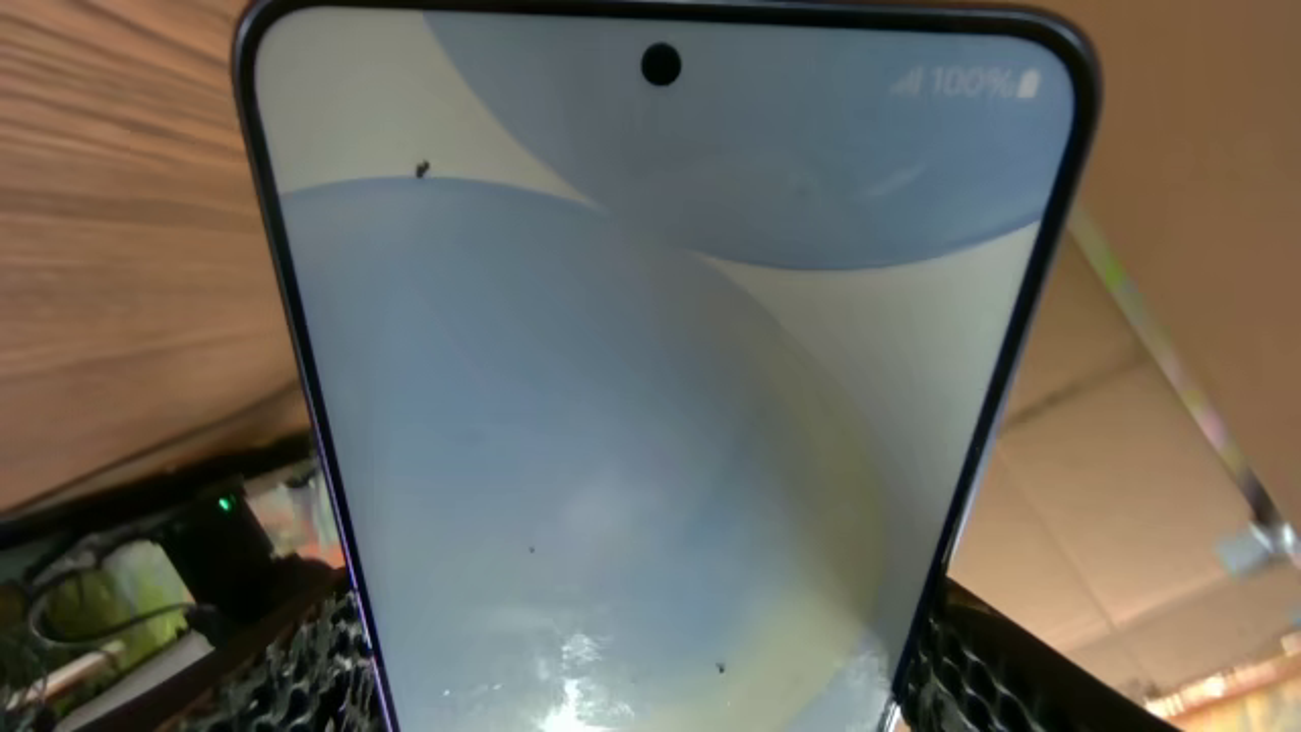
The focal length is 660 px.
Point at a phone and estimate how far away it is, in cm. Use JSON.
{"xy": [665, 224], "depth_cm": 6.4}
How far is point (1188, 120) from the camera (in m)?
0.503
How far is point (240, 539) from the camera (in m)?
0.488
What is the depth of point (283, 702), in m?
0.069
